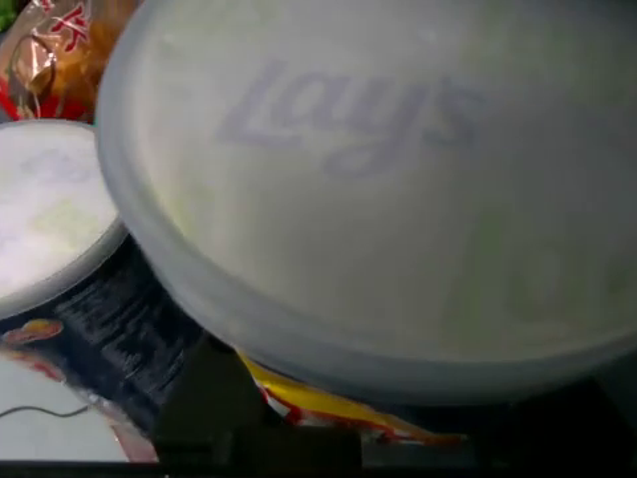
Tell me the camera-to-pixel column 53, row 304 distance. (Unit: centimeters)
9.8
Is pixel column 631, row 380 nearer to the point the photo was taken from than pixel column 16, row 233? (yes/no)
no
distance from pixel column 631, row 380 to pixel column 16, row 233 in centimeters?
35.7
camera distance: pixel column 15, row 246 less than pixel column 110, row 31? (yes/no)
yes
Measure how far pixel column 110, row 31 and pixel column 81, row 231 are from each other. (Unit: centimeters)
37.4
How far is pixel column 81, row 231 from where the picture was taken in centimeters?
10.2
